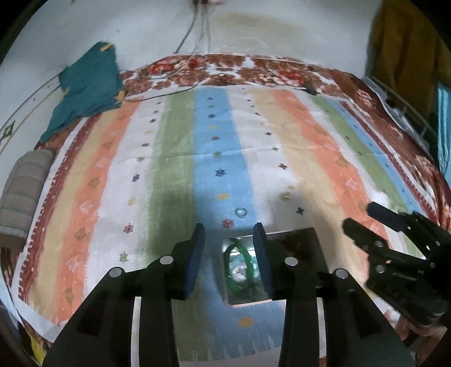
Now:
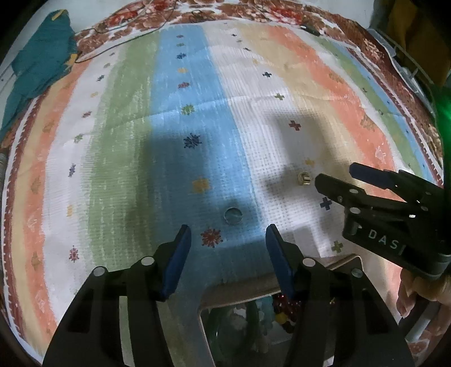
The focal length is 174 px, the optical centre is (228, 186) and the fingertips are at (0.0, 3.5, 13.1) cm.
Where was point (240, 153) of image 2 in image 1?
[247, 180]
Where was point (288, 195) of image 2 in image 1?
[275, 205]
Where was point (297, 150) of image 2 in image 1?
[283, 181]
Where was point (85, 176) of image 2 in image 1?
[148, 182]
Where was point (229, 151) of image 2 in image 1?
[241, 179]
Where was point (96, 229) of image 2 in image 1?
[154, 213]
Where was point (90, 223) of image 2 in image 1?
[150, 208]
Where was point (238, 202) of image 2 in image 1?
[245, 206]
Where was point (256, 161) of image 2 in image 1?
[257, 186]
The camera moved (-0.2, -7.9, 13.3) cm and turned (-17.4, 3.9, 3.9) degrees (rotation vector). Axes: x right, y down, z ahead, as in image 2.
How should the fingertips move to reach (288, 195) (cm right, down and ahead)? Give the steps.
Same point in image 1: (275, 205)
Lens distortion: small
Without the rotation = (275, 205) rotated by (17.4, -3.9, -3.9) degrees = (262, 149)
Shift in y = 149 - 195 = -46 px
Pixels from centre = 149 - 186 = -37 px
Depth = (focal length × move down - pixels from centre × move ahead) / shift = (174 × (-7.9) - (-37) × 13.3) / (-46) = (-1374.6 - (-492.1)) / (-46) = -882.5 / (-46) = 19.2 cm
Right of the camera ≈ 6.9 cm
Down from the camera ≈ 1.0 cm
From the fingertips = (right, down, depth) - fingertips = (6.9, 1.0, 19.2) - (0.0, 3.5, 13.1) = (6.9, -2.5, 6.1) cm
If I closed now, would that point be between the fingertips? no
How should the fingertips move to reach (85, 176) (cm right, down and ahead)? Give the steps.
Same point in image 1: (148, 182)
Lens distortion: too large to triangulate
Estimated depth ≈ 17.7 cm
Right of the camera ≈ -19.5 cm
Down from the camera ≈ -1.4 cm
From the fingertips = (right, down, depth) - fingertips = (-19.5, -1.4, 17.7) - (0.0, 3.5, 13.1) = (-19.5, -4.9, 4.6) cm
If I closed now, would that point be between the fingertips? no
